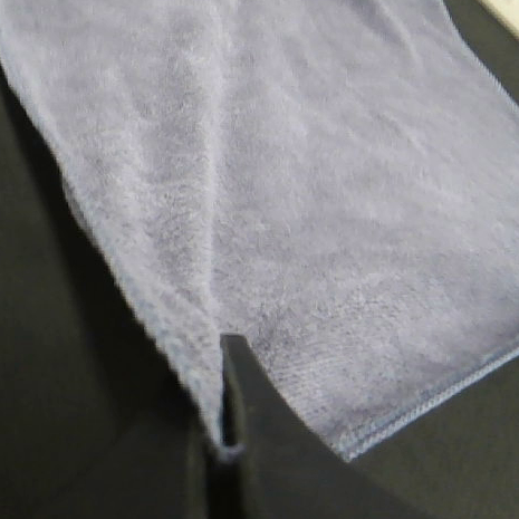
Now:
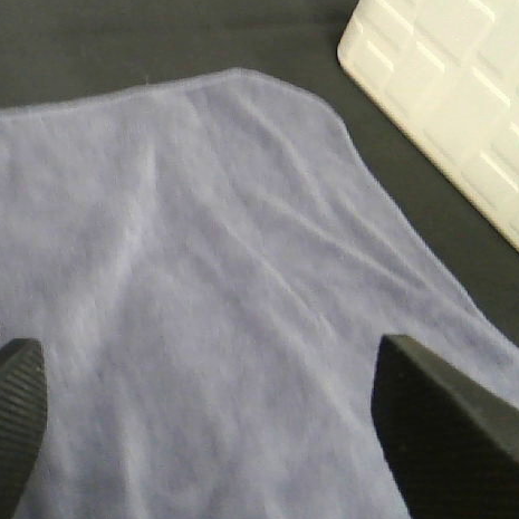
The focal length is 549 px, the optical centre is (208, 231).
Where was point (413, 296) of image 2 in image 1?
[510, 162]
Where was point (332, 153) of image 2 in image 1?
[427, 22]
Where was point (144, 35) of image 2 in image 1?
out of view
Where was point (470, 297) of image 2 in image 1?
out of view
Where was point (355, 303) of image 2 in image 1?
[446, 155]
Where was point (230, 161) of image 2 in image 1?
[318, 6]
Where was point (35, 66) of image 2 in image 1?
out of view
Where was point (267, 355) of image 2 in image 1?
[348, 181]
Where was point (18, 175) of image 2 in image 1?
out of view
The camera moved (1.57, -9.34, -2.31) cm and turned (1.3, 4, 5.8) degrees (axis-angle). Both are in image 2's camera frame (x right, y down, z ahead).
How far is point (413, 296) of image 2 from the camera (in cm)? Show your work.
Match in image 1: (510, 162)
Lens distortion: small
Without the rotation = (510, 162) rotated by (-1.3, -4, -5.8) degrees = (454, 150)
Disparity in y = 150 - 296 = -146 px
Pixels from centre = 150 - 231 = -81 px
Depth = (focal length * move down - pixels from centre * move ahead) / disparity = (549 * (-9.34) - (-81) * (-2.31)) / (-146) = (-5127.66 - 187.11) / (-146) = -5314.77 / (-146) = 36.4 cm
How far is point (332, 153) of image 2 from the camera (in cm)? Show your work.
Match in image 1: (427, 22)
Lens distortion: small
Without the rotation = (427, 22) rotated by (-1.3, -4, -5.8) degrees = (361, 22)
Disparity in y = 22 - 153 = -131 px
Pixels from centre = 22 - 231 = -209 px
Depth = (focal length * move down - pixels from centre * move ahead) / disparity = (549 * (-9.34) - (-209) * (-2.31)) / (-131) = (-5127.66 - 482.79) / (-131) = -5610.45 / (-131) = 42.8 cm
